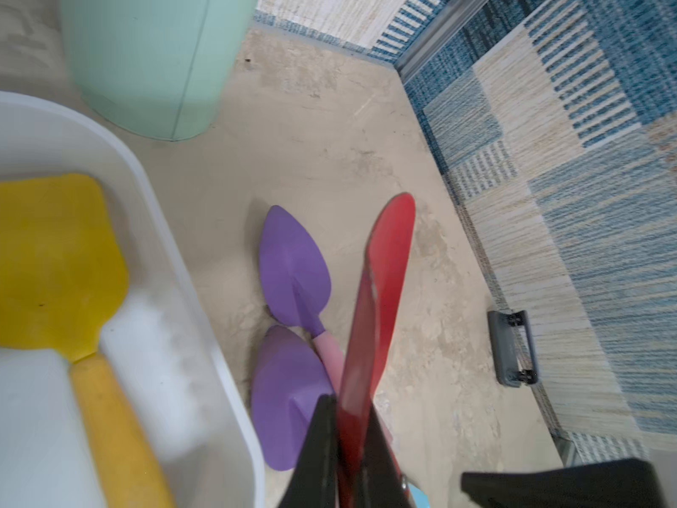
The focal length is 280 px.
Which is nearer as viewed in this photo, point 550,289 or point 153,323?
point 153,323

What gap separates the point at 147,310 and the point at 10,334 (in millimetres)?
60

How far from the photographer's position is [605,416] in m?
0.462

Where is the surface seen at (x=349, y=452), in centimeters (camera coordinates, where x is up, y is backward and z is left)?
(-4.5, -7.0, -0.3)

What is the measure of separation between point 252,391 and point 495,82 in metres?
0.556

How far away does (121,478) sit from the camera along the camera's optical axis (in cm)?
14.5

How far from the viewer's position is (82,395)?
156mm

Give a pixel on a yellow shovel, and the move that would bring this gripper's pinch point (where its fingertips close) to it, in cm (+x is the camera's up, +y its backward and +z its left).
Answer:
[37, 263], offset (4.3, -6.1, 16.5)

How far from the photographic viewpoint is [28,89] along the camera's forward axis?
0.195 m

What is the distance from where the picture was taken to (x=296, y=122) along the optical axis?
1.110 feet

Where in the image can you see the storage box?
(164, 246)

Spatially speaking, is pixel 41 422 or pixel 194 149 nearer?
pixel 41 422

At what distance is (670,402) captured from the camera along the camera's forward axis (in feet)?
1.316

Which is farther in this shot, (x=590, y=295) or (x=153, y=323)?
(x=590, y=295)

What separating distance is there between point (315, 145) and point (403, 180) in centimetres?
15.6

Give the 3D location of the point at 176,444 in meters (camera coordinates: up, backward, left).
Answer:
(-0.111, -0.182, 0.100)

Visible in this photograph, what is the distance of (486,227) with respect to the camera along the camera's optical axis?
0.533 meters

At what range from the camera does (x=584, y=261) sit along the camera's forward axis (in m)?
0.435

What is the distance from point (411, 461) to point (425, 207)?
315 mm
